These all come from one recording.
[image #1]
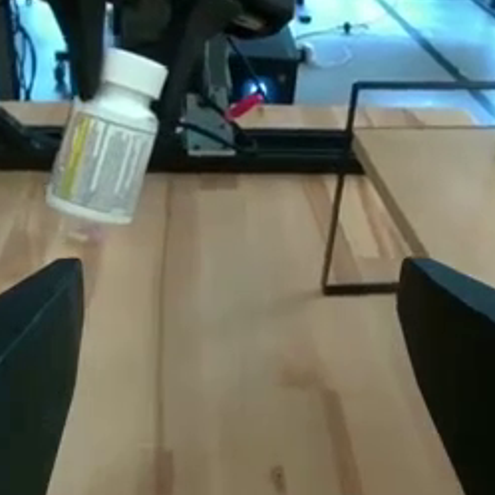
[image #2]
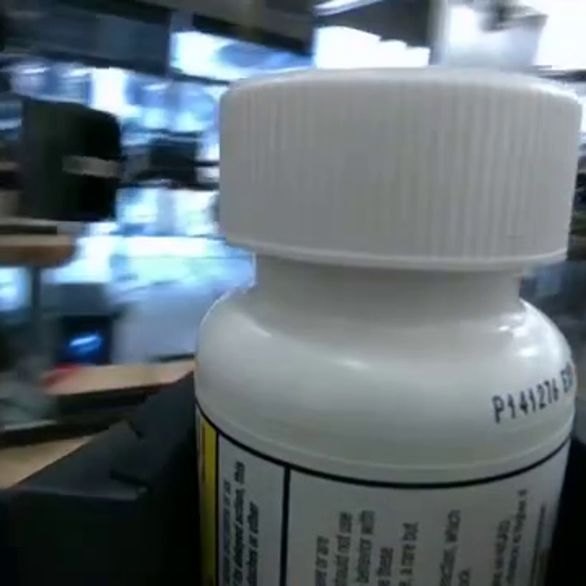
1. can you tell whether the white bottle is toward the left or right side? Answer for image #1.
Left
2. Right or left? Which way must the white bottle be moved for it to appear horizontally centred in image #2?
Left
